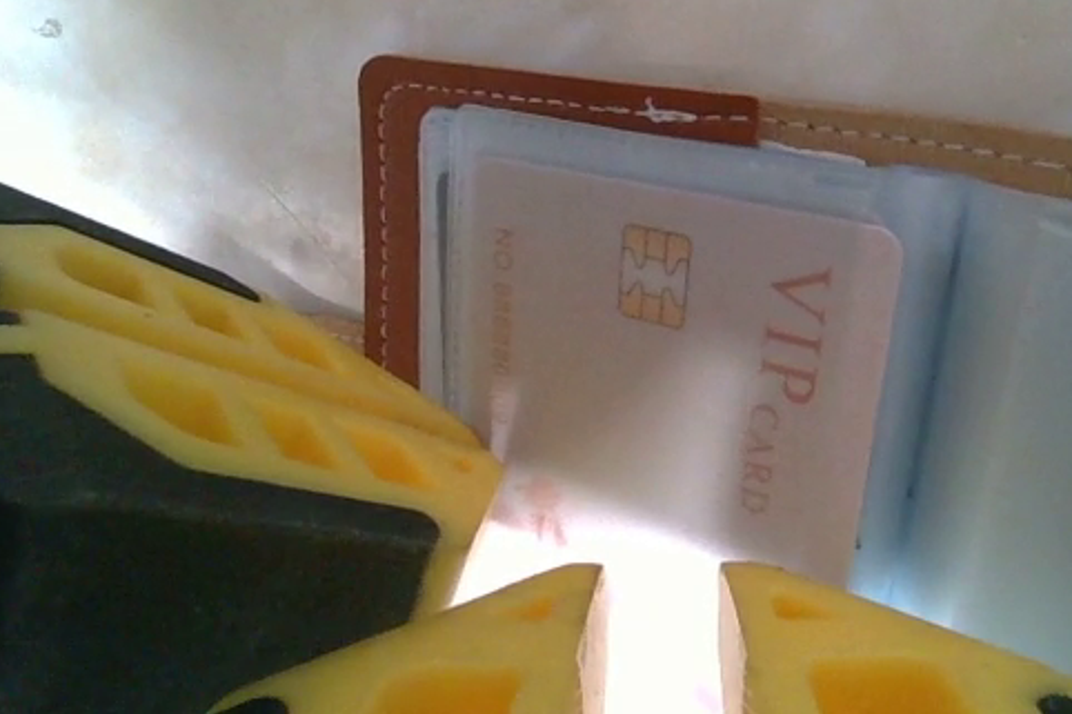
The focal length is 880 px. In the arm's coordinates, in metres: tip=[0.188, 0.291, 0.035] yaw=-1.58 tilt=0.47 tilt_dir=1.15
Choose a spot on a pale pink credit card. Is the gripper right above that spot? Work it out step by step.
Pale pink credit card: at (683, 377)
Where the gripper would land: (714, 536)
Gap right in the picture ≈ -0.004 m
Gap up in the picture ≈ 0.020 m
Picture right, in the arm's axes = (cos(yaw), sin(yaw)) = (cos(-1.58), sin(-1.58)) = (-0.009, -1.000)
Picture up, in the arm's axes = (-sin(yaw), cos(yaw)) = (1.000, -0.009)
Move = gap right × picture right + gap up × picture up = -0.004 × (-0.009, -1.000) + 0.020 × (1.000, -0.009) = (0.020, 0.004) m
Goal = tip + move = (0.188, 0.291) + (0.020, 0.004) = (0.208, 0.295) m
Distance to move = √(0.020² + 0.004²) = 0.02040 m
Lined up (within 0.02 m)? 0.02040 ≥ 0.02, so no
